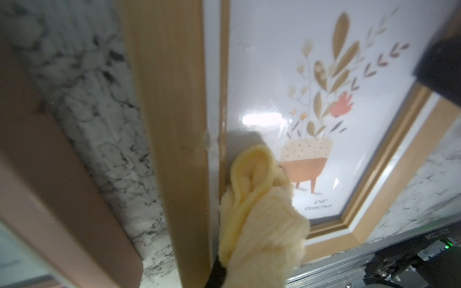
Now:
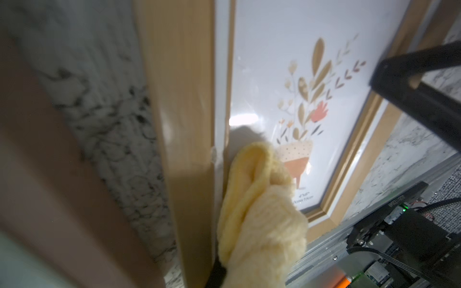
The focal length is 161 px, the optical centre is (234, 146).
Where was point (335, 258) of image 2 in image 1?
[348, 285]
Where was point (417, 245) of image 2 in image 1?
out of view
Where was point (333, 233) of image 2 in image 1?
[351, 256]
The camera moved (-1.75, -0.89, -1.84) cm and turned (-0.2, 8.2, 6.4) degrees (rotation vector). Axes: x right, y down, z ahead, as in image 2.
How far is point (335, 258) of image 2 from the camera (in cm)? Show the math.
Match in image 1: (348, 285)
Lens distortion: small, but non-square pixels can throw off triangulation
Estimated depth ≈ 29.9 cm
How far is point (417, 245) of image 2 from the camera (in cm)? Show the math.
Match in image 1: out of view, so can't triangulate
Estimated depth ≈ 24.0 cm
